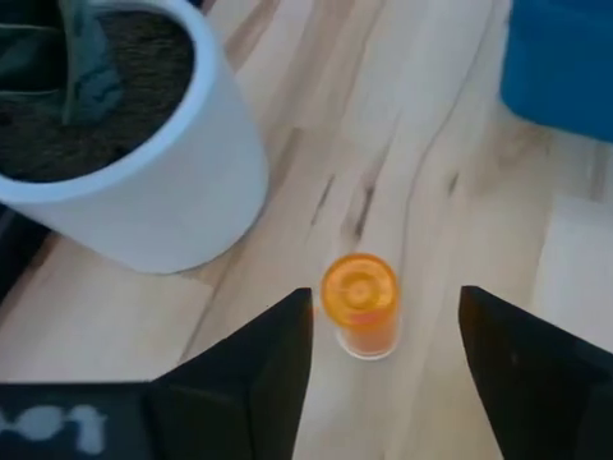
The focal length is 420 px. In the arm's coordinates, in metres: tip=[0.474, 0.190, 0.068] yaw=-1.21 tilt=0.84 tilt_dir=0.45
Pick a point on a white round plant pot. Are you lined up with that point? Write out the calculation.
White round plant pot: pixel (133, 141)
Spot straight below the gripper: (394, 355)
Offset right in the picture ~ -0.082 m
Offset up in the picture ~ 0.055 m
Picture right, in the arm's axes = (cos(yaw), sin(yaw)) = (cos(-1.21), sin(-1.21)) = (0.353, -0.936)
Picture up, in the arm's axes = (-sin(yaw), cos(yaw)) = (0.936, 0.353)
Move = offset right * picture right + offset up * picture up = -0.082 * (0.353, -0.936) + 0.055 * (0.936, 0.353) = (0.023, 0.096) m
New position = tip + move = (0.474, 0.190) + (0.023, 0.096) = (0.497, 0.286) m
Length of the move = sqrt(0.023**2 + 0.096**2) = 0.099 m
Lined up (within 0.02 m)? 0.099 >= 0.02, so no
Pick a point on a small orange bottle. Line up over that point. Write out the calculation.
Small orange bottle: pixel (359, 303)
Spot straight below the gripper: (394, 355)
Offset right in the picture ~ -0.009 m
Offset up in the picture ~ 0.004 m
Picture right, in the arm's axes = (cos(yaw), sin(yaw)) = (cos(-1.21), sin(-1.21)) = (0.353, -0.936)
Picture up, in the arm's axes = (-sin(yaw), cos(yaw)) = (0.936, 0.353)
Move = offset right * picture right + offset up * picture up = -0.009 * (0.353, -0.936) + 0.004 * (0.936, 0.353) = (0.001, 0.010) m
New position = tip + move = (0.474, 0.190) + (0.001, 0.010) = (0.475, 0.200) m
Length of the move = sqrt(0.001**2 + 0.010**2) = 0.010 m
Lined up before the move (within 0.02 m)? 0.010 < 0.02, so yes
